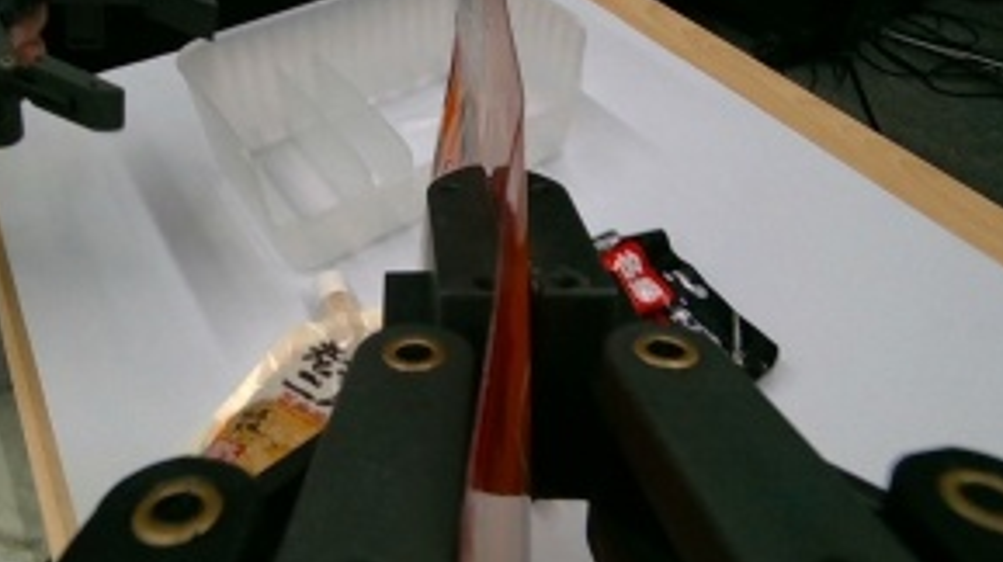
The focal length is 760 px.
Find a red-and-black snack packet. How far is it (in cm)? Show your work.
Location: (668, 293)
Edge pixels: (611, 234), (753, 377)
Apparent span = √((753 − 611)² + (377 − 234)²) = 202 px
Physical span ≈ 10.9 cm
Depth = focal length × physical span ÷ apparent span = 760 × 10.9 ÷ 202 = 41.0 cm
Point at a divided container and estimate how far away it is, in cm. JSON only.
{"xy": [317, 81], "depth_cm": 52.0}
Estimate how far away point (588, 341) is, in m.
0.077
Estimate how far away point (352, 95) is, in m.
0.473
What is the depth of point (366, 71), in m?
0.550
